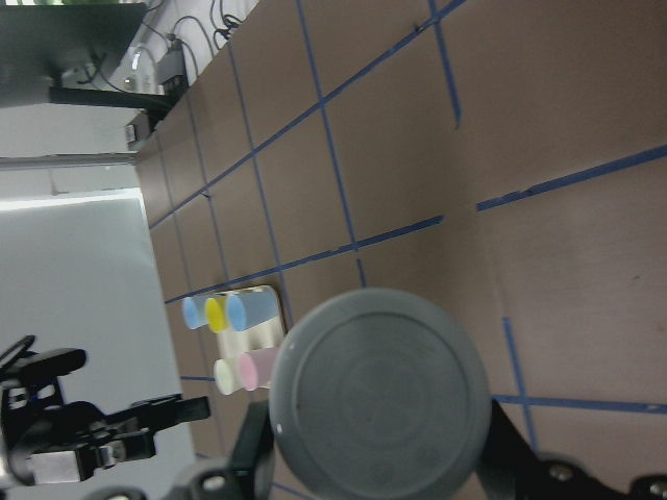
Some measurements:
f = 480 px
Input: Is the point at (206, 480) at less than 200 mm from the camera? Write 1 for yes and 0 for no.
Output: 1
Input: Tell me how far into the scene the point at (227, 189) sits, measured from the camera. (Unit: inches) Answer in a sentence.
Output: The point at (227, 189) has a depth from the camera of 42.7 in.
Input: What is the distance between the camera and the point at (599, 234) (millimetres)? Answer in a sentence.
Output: The distance between the lens and the point at (599, 234) is 488 mm.
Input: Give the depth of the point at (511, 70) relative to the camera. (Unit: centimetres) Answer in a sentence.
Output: From where the picture was taken, the point at (511, 70) is about 53.1 cm away.
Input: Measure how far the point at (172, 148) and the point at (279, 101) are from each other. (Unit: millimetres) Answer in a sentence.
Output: distance from the point at (172, 148) to the point at (279, 101) is roughly 529 mm
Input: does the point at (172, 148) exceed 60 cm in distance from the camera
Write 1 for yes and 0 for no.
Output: 1
